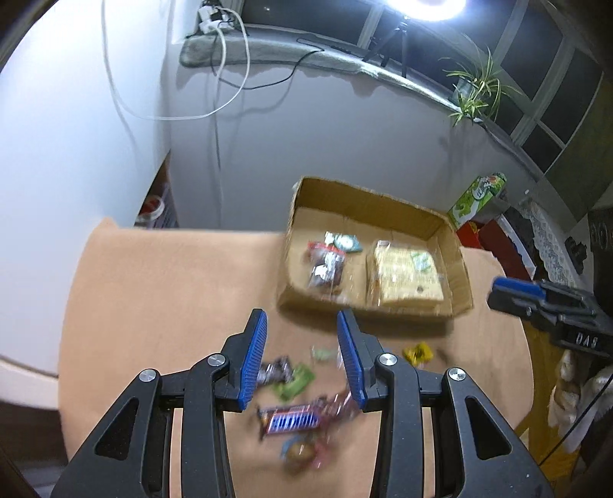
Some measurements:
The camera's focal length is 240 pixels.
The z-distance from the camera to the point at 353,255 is 0.315 m.
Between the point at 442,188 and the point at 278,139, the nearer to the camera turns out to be the point at 278,139.
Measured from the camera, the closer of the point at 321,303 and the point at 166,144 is the point at 321,303.
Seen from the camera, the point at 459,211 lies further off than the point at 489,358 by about 0.553 m.
